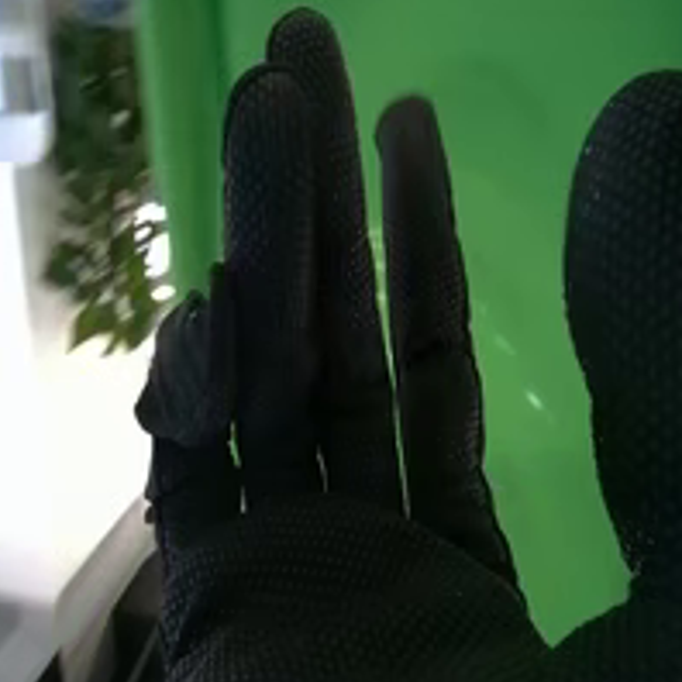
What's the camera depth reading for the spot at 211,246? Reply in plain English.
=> Approximately 124 centimetres.
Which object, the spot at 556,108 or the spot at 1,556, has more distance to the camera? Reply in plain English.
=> I think the spot at 1,556.
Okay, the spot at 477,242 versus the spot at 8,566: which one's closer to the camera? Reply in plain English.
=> It's the spot at 477,242.
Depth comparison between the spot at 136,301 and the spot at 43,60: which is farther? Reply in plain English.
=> The spot at 136,301 is further away.
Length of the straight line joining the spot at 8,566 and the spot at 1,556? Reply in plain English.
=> Looks like 6 centimetres.
